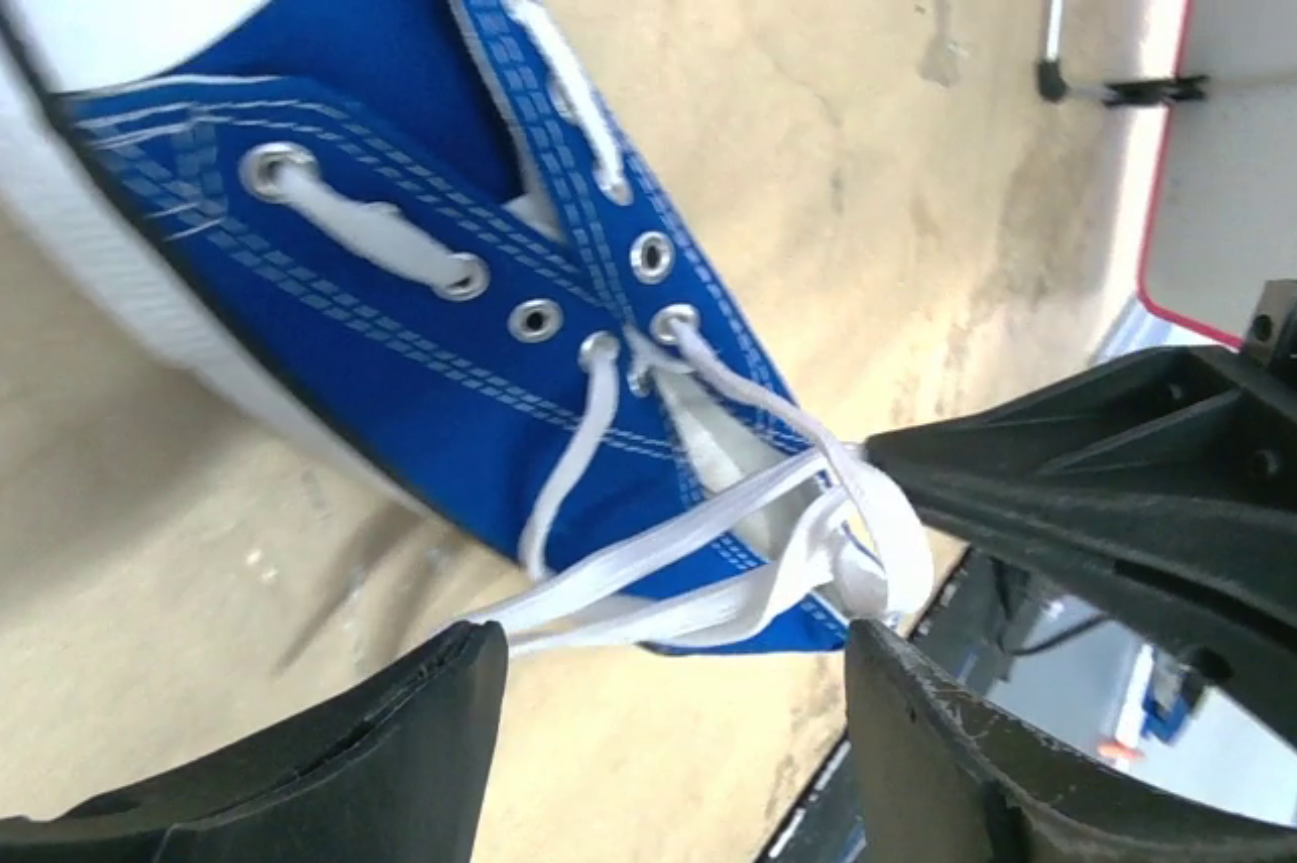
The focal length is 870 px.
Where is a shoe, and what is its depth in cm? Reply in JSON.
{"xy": [343, 196], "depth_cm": 13.6}
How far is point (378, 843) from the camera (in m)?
0.09
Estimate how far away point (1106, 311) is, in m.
0.56
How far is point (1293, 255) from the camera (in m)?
0.41
